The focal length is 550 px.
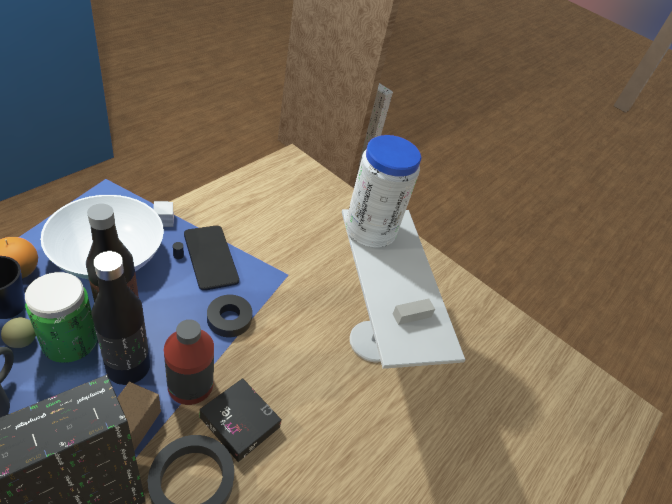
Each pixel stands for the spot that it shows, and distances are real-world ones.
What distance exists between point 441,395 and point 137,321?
46.9 cm

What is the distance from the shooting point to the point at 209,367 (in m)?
0.740

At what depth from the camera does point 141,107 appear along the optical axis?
2347mm

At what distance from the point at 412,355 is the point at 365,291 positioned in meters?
0.114

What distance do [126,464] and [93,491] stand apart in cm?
4.5

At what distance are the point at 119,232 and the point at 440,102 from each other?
2.210 m

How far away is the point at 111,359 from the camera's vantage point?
0.738m

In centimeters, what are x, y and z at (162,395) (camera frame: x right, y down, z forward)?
(-24.6, 20.4, 78.3)

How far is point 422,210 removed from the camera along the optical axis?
2.207m

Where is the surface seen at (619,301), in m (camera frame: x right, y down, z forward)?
(1.083, 0.189, 2.043)

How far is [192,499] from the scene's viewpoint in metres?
0.696

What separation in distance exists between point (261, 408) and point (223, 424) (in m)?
0.055

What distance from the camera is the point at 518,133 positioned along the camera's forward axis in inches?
108.49

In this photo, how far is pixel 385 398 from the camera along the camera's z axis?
83.9 cm

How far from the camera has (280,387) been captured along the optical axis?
823mm

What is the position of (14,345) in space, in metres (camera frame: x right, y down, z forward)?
(-0.446, 0.130, 0.775)

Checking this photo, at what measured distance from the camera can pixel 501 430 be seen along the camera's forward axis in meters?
0.835

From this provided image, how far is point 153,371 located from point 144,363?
0.108ft
